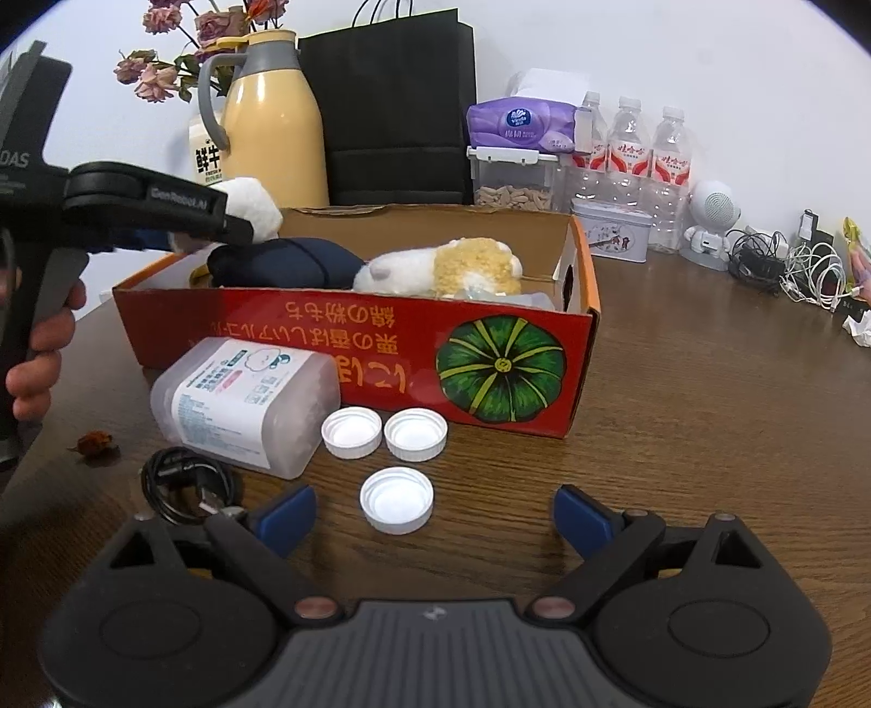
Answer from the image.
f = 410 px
Toward the black paper bag @ x=394, y=84: does the white bottle cap @ x=397, y=495 go closer to the camera or farther from the camera?
Farther.

The gripper's maximum opening is 5.3 cm. Is the white bottle cap @ x=397, y=495 narrow enough to go between the fingers? Return a boolean.
True

Is the black paper bag @ x=394, y=84 farther from the camera or closer to it than the red cardboard box @ x=491, y=365?
Farther.

The white bottle cap @ x=397, y=495 stays where it is. Does the black paper bag @ x=394, y=84 need to move up or down in the image to get there?
Down.

Down or up in the picture: which way must the red cardboard box @ x=491, y=365 go to end up at the white bottle cap @ x=397, y=495?
Down.

